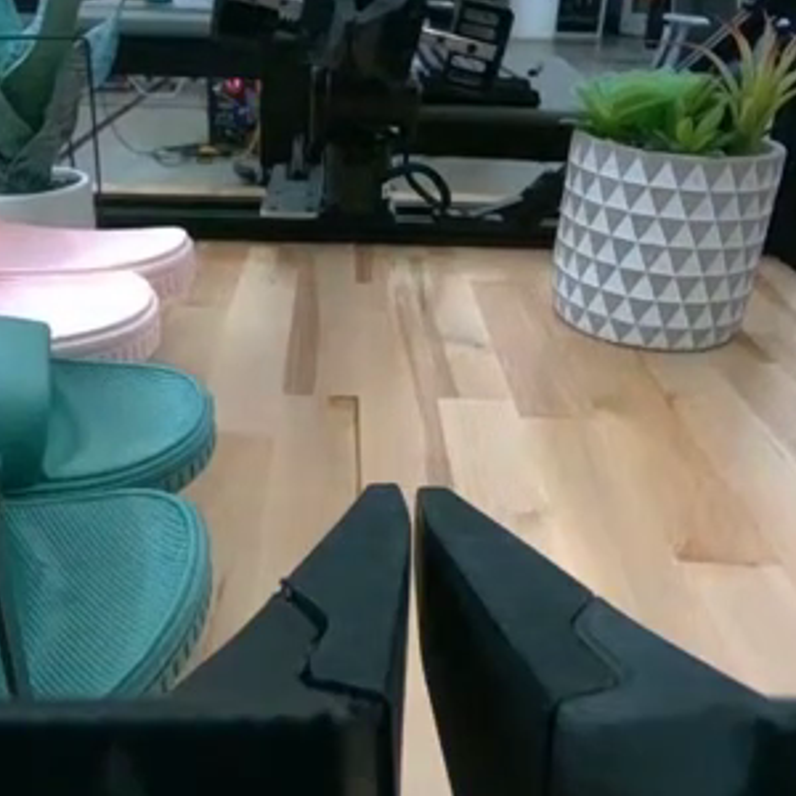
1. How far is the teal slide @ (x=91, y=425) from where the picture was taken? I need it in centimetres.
Approximately 34.4 cm
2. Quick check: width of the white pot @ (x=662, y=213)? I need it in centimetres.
Approximately 15.5 cm
